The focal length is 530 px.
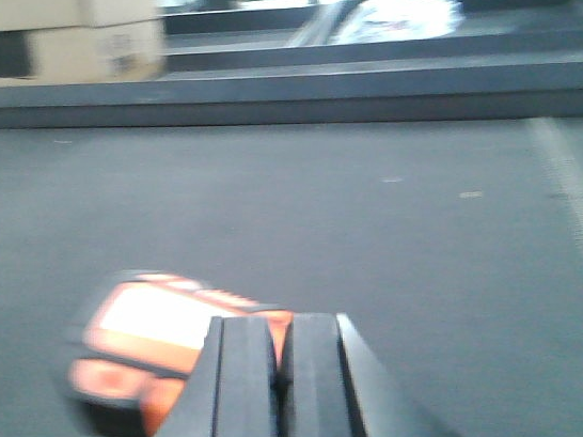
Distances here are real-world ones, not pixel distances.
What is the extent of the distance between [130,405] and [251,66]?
94.9 centimetres

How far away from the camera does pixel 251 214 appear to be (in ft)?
2.039

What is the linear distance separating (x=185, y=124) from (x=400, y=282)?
1.676 feet

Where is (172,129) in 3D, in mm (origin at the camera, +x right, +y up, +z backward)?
(-197, 147, -870)

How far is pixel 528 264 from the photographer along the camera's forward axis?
1.644 ft

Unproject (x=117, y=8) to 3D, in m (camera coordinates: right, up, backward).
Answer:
(-0.293, 0.356, -0.888)

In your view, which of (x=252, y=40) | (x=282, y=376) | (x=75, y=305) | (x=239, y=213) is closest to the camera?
(x=282, y=376)

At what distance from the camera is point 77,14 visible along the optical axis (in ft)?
2.709

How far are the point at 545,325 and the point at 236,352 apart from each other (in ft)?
1.318

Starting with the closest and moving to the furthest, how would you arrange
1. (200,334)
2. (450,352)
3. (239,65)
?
(200,334), (450,352), (239,65)

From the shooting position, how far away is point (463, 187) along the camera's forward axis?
0.626 meters

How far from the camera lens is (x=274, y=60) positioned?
1.045m

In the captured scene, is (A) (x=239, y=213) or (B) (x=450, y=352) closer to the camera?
(B) (x=450, y=352)

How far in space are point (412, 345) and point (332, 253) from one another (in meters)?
0.139

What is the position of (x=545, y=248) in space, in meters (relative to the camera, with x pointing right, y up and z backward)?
(0.242, -0.028, -0.518)

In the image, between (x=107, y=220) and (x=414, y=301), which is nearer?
(x=414, y=301)

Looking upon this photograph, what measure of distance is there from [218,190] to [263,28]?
1.162 metres

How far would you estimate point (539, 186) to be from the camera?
0.610 metres

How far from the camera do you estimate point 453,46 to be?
3.180 feet

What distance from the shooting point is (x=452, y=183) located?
63.7cm

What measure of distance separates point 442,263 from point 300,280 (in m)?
0.137

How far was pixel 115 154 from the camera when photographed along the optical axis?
806 millimetres
